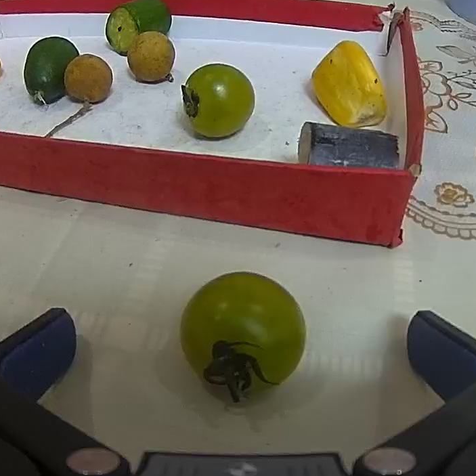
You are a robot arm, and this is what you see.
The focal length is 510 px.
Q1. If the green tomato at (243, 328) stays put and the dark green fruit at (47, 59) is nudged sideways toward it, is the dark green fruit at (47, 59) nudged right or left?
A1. right

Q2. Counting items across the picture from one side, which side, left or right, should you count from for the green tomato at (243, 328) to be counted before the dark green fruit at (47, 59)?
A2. right

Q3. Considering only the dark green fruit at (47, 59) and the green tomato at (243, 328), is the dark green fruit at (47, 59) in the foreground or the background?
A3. the background

